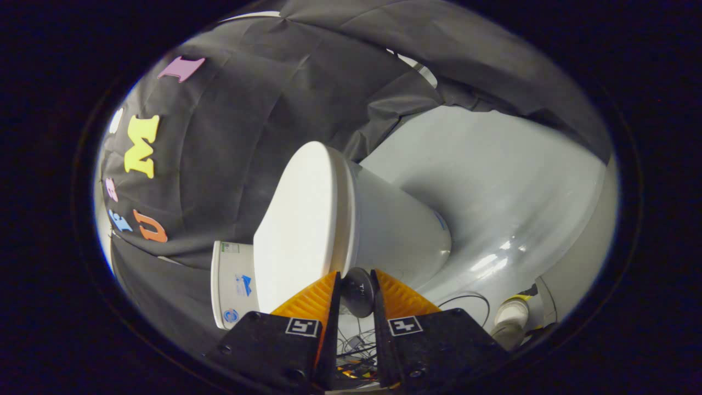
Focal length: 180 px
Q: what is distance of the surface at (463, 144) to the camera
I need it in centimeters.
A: Approximately 45.6 cm.
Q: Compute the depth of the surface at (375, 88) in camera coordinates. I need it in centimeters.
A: It's 67.0 cm away.
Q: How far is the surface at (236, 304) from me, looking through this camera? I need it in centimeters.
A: It's 32.4 cm away.
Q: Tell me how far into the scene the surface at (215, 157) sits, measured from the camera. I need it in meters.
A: I'd estimate 0.666 m.
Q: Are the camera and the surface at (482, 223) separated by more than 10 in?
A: yes
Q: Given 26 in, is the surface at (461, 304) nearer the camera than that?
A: yes
